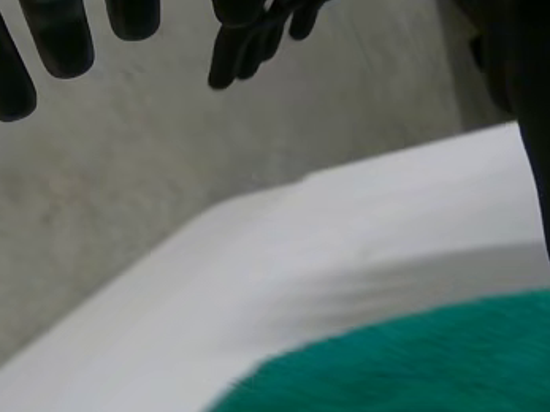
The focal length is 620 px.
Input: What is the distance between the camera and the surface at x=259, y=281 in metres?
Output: 0.509 m
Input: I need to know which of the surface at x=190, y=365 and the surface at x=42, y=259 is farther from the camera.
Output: the surface at x=42, y=259
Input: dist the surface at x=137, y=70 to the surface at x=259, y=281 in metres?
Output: 0.435 m
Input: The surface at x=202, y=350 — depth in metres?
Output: 0.430 m
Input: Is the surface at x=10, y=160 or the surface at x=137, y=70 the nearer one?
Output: the surface at x=10, y=160
